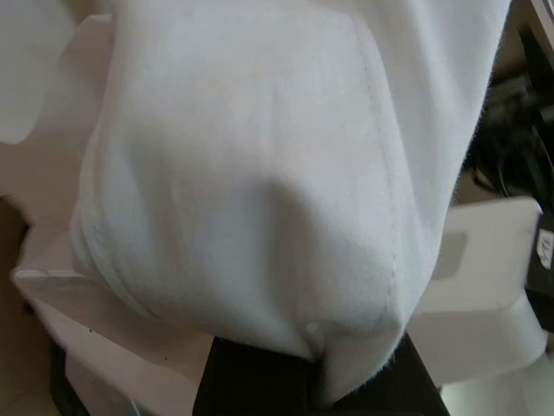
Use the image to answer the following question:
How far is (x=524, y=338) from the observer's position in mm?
321

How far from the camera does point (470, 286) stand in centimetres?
34.9

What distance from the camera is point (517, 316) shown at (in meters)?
0.317

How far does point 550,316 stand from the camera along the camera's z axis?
0.316 meters

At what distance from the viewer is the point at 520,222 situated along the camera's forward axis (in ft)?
1.238

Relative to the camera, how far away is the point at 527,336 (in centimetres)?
32.2

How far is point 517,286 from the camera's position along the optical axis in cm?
32.8

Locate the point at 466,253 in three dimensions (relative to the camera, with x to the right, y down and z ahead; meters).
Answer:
(0.159, 0.039, 0.378)

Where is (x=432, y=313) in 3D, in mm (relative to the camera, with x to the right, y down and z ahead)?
(120, 82, 344)

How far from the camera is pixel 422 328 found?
0.351 metres

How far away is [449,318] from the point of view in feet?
1.110

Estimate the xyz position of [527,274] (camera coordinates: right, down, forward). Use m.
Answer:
(0.183, 0.049, 0.329)
